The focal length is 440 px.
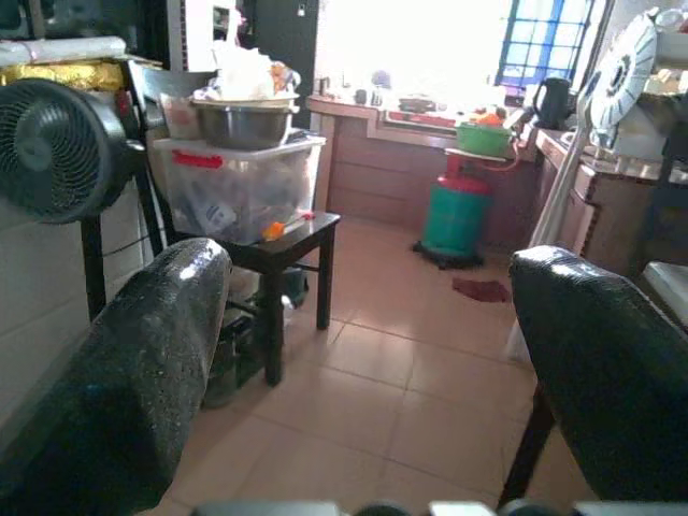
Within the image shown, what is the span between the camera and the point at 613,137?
1.07 meters

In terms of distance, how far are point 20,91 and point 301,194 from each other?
0.74 meters

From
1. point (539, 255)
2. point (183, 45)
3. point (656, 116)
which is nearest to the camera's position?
point (539, 255)

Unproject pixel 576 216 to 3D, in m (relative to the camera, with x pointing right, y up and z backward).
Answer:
(0.638, 0.100, -1.204)

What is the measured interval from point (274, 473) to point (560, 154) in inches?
54.80

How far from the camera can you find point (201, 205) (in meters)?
1.14

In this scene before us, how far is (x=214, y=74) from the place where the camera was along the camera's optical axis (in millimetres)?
1400

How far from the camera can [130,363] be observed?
60 mm

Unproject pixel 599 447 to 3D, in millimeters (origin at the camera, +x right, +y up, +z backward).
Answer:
(43, -33, -74)

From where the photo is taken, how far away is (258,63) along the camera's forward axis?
1155 mm

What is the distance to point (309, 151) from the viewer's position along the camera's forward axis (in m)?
1.30

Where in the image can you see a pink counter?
[376,119]

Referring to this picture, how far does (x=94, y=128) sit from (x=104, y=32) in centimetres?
54.2

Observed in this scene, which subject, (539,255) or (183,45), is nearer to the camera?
(539,255)

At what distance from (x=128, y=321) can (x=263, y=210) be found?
1.12 metres

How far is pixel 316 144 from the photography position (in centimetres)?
132.4

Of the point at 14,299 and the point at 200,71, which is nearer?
the point at 14,299

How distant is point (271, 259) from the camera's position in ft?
3.62
